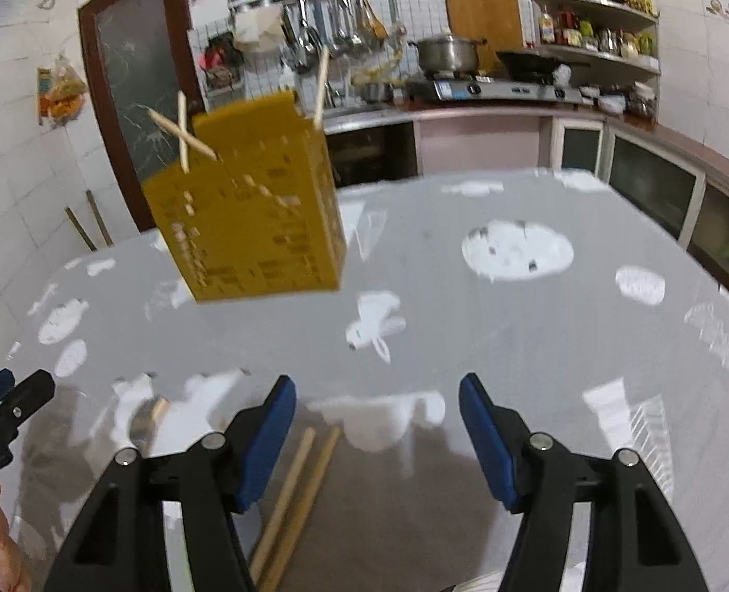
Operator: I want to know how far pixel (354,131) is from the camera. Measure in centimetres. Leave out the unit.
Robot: 96.6
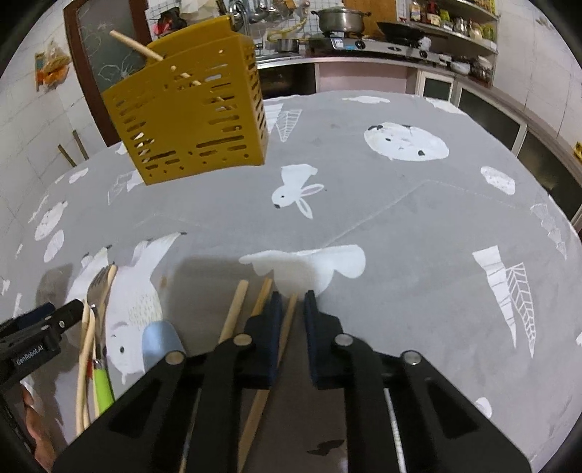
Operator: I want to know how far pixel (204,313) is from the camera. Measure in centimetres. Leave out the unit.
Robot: 12.5
